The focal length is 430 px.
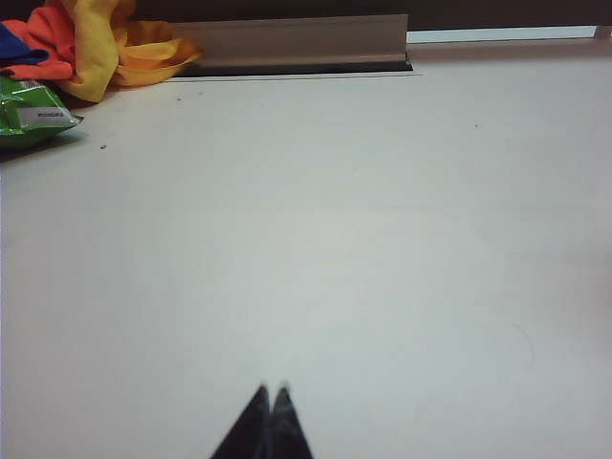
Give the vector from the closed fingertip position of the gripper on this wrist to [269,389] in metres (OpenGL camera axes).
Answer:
(-0.014, -0.046, -0.135)

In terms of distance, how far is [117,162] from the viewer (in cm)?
44.8

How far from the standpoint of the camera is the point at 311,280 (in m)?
0.29

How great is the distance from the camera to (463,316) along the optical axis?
0.26m

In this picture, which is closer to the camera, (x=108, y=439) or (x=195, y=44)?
(x=108, y=439)

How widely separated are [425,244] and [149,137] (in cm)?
34.0

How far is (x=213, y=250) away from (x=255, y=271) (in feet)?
0.14

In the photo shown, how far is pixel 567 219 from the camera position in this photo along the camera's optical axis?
1.085 ft

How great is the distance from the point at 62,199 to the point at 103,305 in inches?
6.33

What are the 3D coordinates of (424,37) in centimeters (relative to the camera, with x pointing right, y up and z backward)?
(18.4, 32.2, -72.8)

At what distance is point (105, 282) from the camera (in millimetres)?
303

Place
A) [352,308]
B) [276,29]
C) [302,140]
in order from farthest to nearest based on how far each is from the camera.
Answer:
1. [276,29]
2. [302,140]
3. [352,308]

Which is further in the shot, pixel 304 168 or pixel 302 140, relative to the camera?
pixel 302 140

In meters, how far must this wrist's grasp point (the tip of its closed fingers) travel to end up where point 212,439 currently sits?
0.14

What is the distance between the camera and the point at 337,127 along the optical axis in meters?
0.48

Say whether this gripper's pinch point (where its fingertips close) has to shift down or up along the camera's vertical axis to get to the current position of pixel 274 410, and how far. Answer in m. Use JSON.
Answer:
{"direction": "down", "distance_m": 0.053}

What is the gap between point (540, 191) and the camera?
1.185 feet

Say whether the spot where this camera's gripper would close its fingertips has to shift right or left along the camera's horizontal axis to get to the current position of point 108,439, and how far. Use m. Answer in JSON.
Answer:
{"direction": "left", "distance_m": 0.091}

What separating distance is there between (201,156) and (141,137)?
0.317 ft

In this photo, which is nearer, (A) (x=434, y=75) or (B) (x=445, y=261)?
(B) (x=445, y=261)

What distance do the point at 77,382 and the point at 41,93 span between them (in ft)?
1.26

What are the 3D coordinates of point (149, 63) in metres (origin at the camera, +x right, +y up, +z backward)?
(-0.243, 0.247, -0.644)

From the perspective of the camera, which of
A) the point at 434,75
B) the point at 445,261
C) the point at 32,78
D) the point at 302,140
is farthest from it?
the point at 434,75

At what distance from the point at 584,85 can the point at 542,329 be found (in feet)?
1.39

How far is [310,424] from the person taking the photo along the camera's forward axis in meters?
0.21

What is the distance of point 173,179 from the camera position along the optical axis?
1.358 feet

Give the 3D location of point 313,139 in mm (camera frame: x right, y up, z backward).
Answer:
(-1, 99, -466)
